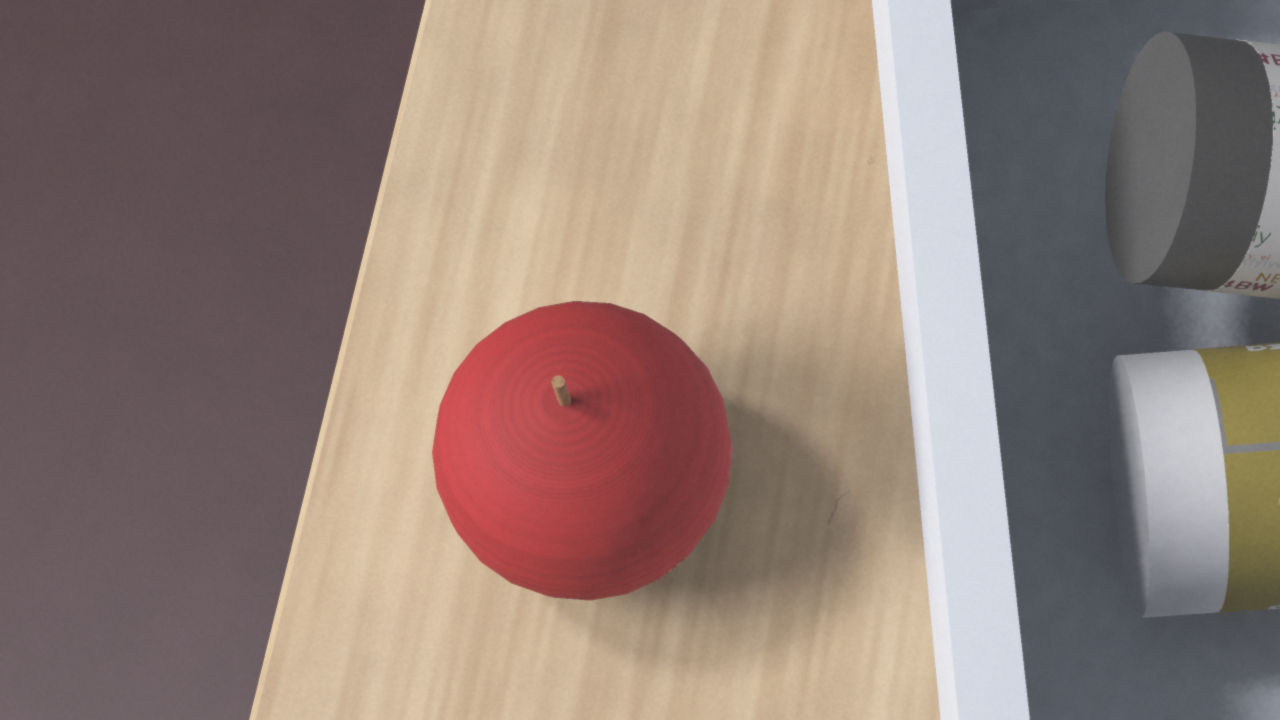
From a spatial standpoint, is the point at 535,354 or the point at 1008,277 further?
the point at 1008,277

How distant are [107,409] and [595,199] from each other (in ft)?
2.98

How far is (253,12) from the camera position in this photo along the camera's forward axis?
149.0cm

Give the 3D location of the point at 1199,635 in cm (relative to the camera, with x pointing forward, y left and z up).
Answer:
(48.6, -11.6, -5.7)

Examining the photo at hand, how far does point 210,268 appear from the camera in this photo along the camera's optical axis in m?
1.42

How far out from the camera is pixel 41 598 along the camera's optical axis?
1.35m

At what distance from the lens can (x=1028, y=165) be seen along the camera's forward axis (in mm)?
531

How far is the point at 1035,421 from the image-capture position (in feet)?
1.67

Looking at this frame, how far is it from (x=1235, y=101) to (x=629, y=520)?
140mm

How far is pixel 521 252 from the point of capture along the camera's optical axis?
538 millimetres

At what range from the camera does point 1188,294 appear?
1.690 feet

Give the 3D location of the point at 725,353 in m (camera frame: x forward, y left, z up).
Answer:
(0.524, -0.019, 0.001)

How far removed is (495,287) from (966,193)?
129mm

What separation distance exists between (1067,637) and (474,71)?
0.632ft

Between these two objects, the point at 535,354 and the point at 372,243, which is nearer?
the point at 535,354

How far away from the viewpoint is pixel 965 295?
1.451ft

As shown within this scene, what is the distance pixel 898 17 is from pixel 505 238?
118 mm

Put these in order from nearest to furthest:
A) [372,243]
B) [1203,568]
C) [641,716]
[1203,568]
[641,716]
[372,243]

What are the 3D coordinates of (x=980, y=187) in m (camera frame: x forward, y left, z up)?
(0.530, -0.077, 0.039)

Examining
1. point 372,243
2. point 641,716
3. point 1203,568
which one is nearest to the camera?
point 1203,568

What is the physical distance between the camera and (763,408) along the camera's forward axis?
518 mm

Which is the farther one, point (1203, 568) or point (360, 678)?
point (360, 678)
